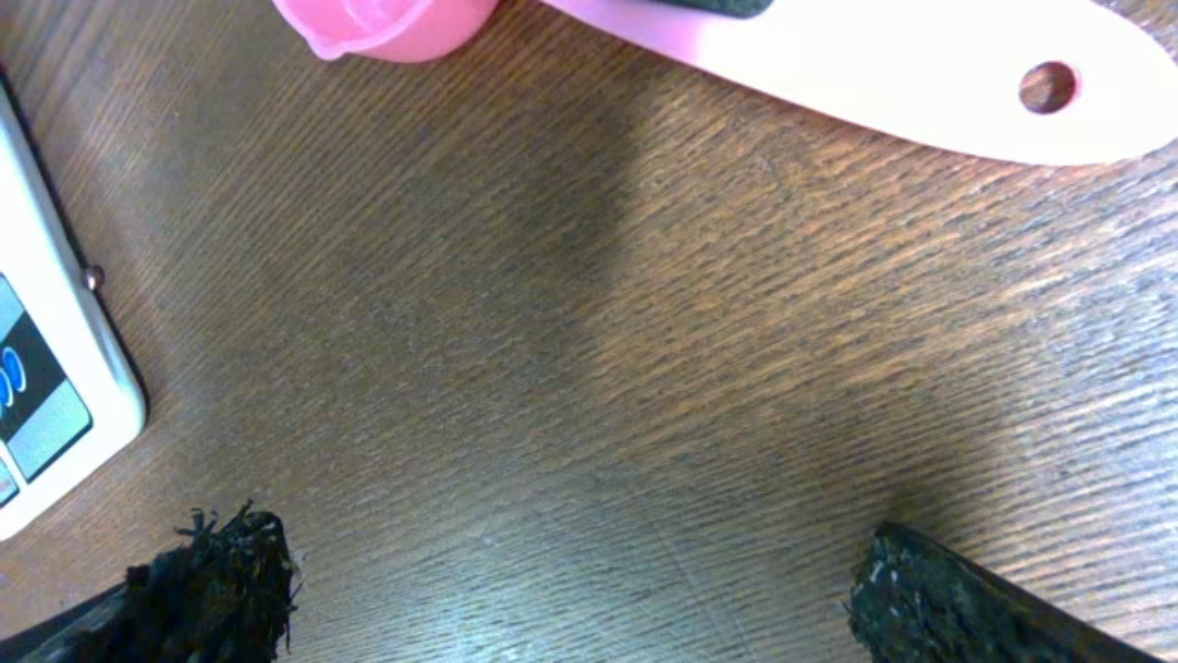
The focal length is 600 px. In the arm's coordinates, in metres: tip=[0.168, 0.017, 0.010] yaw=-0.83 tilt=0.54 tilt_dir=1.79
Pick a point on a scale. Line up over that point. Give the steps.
Scale: at (70, 396)
Where the gripper would land: (640, 492)
Offset right in the image ≈ -0.184 m
Offset up in the image ≈ -0.003 m
Image right, in the arm's axes = (cos(yaw), sin(yaw)) = (cos(-0.83), sin(-0.83)) = (0.675, -0.738)
Image up, in the arm's axes = (-sin(yaw), cos(yaw)) = (0.738, 0.675)
Move = offset right × image right + offset up × image up = -0.184 × (0.675, -0.738) + (-0.003) × (0.738, 0.675) = (-0.126, 0.134) m
Goal = tip + move = (0.168, 0.017) + (-0.126, 0.134) = (0.042, 0.151) m
Distance to move = √((-0.126)² + 0.134²) = 0.184 m
Lined up before moving (within 0.02 m)? 0.184 ≥ 0.02, so no
